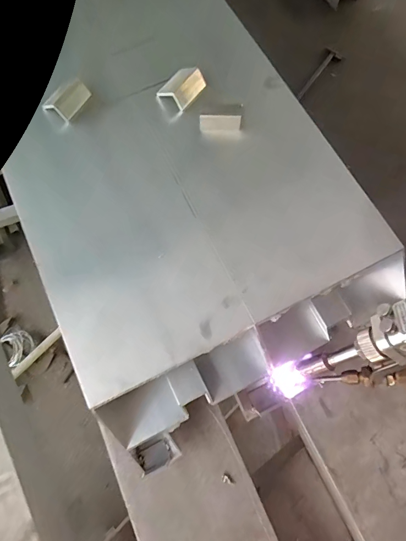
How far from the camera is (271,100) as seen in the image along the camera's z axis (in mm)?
349

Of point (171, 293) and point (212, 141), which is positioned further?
point (212, 141)

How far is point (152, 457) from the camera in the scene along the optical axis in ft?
1.066

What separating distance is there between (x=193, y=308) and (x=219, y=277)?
35mm

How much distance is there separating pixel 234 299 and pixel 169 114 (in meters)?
0.206

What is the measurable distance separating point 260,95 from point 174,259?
19.8cm

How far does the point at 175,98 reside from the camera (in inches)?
13.65

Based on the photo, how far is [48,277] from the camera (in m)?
0.301

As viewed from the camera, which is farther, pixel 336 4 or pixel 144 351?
pixel 336 4

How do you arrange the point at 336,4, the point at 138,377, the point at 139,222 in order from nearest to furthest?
the point at 138,377 → the point at 139,222 → the point at 336,4

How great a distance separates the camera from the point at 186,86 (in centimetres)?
35.0

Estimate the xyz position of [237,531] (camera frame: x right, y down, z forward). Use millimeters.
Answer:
(33, 249, 324)

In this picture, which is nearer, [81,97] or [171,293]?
[171,293]

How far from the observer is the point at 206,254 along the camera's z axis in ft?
1.010

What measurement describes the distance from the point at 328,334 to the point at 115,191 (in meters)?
0.244

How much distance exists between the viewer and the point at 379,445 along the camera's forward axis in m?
0.340

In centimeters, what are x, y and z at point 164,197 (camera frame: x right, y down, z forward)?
(-3.7, -7.0, 32.4)

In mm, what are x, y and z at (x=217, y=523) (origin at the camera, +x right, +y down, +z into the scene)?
(14, 243, 327)

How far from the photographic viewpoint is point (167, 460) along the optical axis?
12.77 inches

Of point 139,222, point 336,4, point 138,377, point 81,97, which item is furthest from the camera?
point 336,4

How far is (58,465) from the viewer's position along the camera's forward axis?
46.4cm

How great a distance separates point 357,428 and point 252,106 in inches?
13.60

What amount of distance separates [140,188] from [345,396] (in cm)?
29.8
